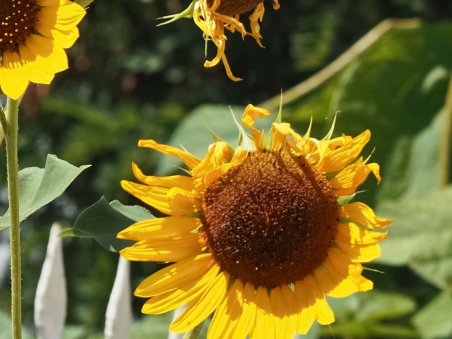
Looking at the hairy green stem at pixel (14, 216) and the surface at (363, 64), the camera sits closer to the hairy green stem at pixel (14, 216).
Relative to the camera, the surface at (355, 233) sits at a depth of 30.1 inches.
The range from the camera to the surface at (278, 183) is 29.6 inches.
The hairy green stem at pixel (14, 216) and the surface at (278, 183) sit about 4.8 inches from each other.
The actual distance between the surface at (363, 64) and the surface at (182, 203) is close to 28.4 inches.
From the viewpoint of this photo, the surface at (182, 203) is 30.5 inches away.
